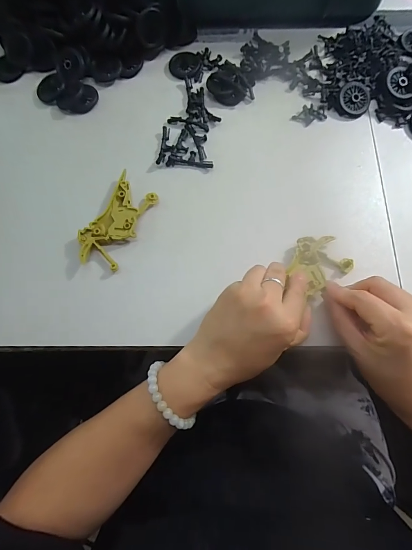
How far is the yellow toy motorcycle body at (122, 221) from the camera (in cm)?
32.3
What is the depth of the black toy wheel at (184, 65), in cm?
38.5
